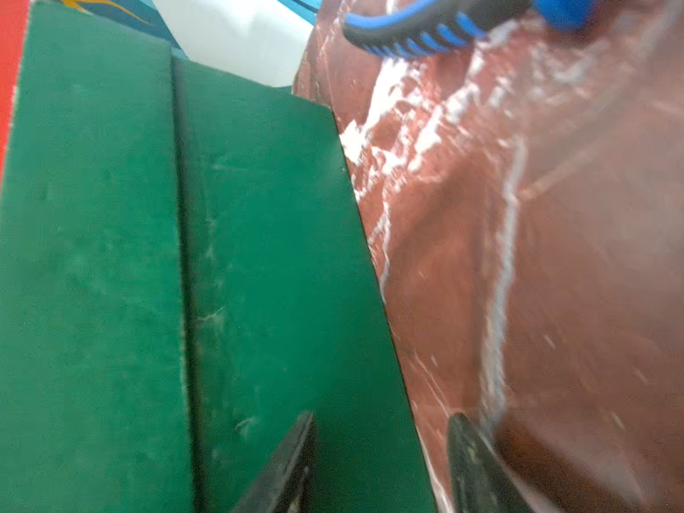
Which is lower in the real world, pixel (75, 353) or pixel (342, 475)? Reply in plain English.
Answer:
Of pixel (75, 353) and pixel (342, 475), pixel (342, 475) is lower.
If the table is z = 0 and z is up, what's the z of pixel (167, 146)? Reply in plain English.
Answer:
Pixel (167, 146) is 8.2cm above the table.
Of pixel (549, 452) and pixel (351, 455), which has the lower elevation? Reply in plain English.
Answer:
Of pixel (549, 452) and pixel (351, 455), pixel (549, 452) is lower.
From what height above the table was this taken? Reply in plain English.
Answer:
The lens's height over the table is 8.7cm.
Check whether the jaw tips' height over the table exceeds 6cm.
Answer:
No.
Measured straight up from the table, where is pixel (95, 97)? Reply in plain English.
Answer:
Measured up from the table, pixel (95, 97) is at 10.2cm.
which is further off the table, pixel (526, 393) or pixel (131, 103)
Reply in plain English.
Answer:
The one that's higher is pixel (131, 103).
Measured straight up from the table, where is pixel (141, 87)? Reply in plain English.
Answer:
Relative to the table, the height of pixel (141, 87) is 8.9cm.
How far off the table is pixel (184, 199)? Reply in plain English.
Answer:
Pixel (184, 199) is 7.8cm above the table.
